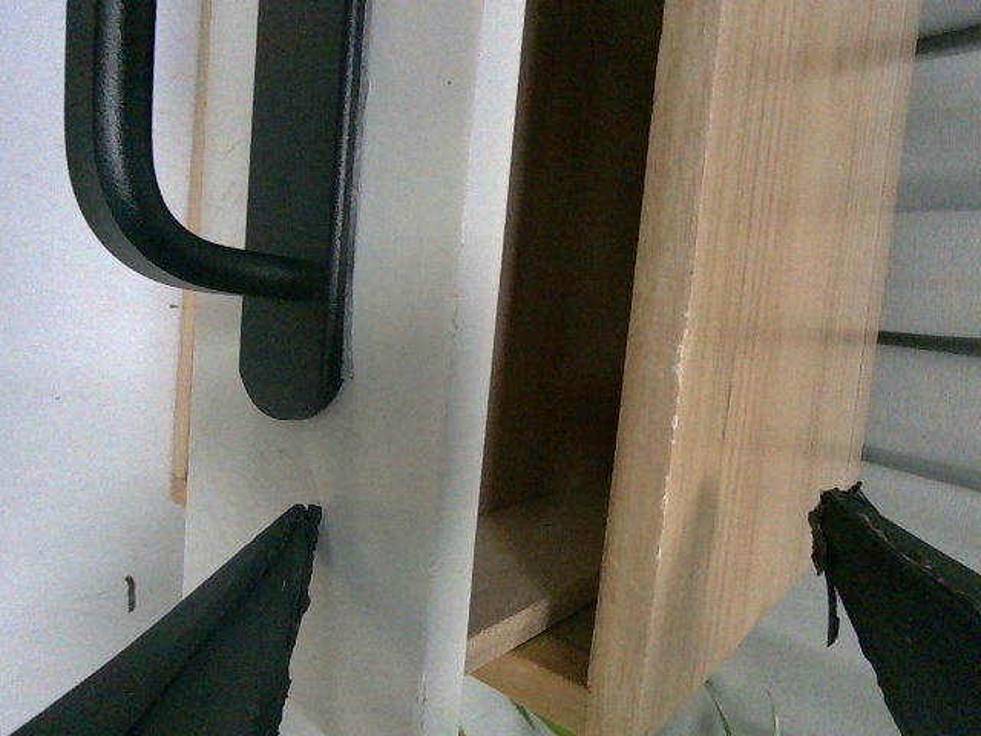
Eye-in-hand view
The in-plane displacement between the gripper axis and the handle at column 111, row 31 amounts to 0.05 m left and 0.07 m up.
